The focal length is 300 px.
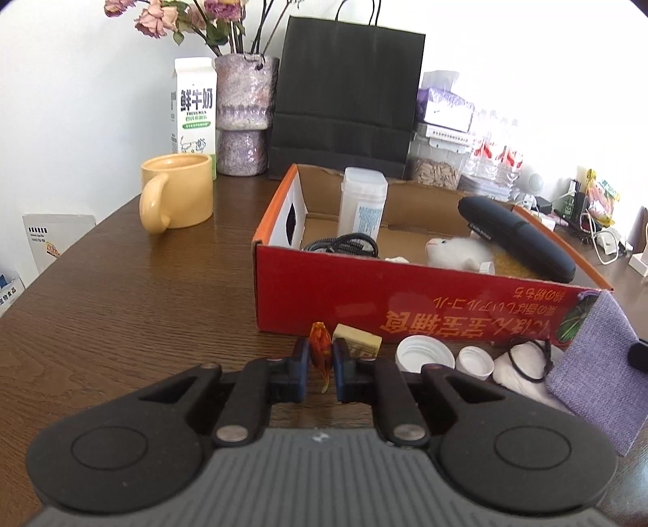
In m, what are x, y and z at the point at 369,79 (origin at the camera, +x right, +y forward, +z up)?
(0.087, 0.461, 0.342)

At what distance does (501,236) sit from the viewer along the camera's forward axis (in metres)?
0.25

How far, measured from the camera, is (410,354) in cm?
19.2

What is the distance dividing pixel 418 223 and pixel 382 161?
0.19 meters

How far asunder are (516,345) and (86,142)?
0.98 m

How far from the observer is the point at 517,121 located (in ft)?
1.79

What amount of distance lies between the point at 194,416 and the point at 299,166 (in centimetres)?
34.6

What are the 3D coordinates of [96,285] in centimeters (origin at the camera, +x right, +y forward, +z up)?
(-21.5, 23.1, -1.4)

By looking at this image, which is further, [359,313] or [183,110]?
[183,110]

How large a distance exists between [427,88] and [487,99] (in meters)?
0.24

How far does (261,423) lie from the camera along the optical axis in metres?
0.06

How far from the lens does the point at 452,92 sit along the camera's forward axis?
450 mm

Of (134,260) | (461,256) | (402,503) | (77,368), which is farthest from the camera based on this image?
(134,260)

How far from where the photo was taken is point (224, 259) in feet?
0.97

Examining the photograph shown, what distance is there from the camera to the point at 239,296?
0.25 m

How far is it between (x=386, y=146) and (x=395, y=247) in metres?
0.26

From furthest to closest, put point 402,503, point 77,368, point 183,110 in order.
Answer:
1. point 183,110
2. point 77,368
3. point 402,503

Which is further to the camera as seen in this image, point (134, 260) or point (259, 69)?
point (259, 69)

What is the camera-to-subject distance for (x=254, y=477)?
0.147ft

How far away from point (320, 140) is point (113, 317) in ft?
1.50

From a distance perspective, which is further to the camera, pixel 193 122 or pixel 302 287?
pixel 193 122

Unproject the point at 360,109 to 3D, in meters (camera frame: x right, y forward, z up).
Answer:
(0.070, 0.490, 0.291)

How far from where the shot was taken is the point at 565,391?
0.500ft
